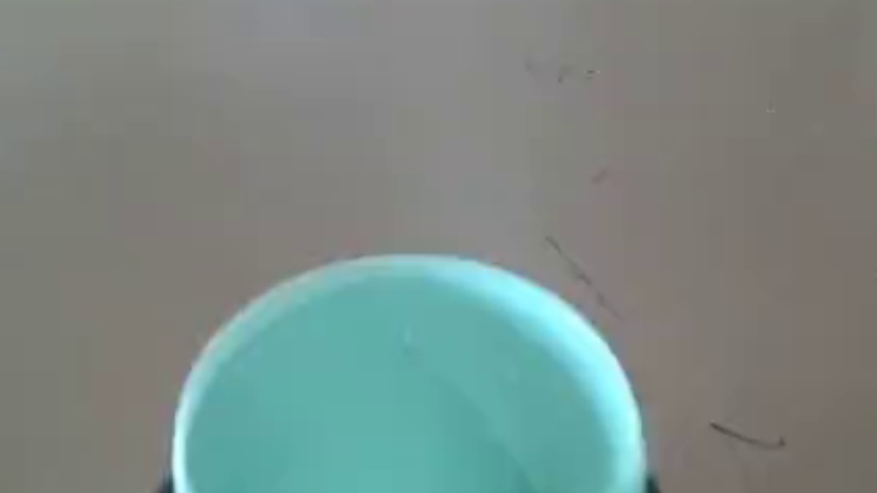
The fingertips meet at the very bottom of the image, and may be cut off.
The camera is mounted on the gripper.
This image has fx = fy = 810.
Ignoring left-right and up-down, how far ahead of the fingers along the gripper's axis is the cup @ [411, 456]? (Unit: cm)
~0.6 centimeters.
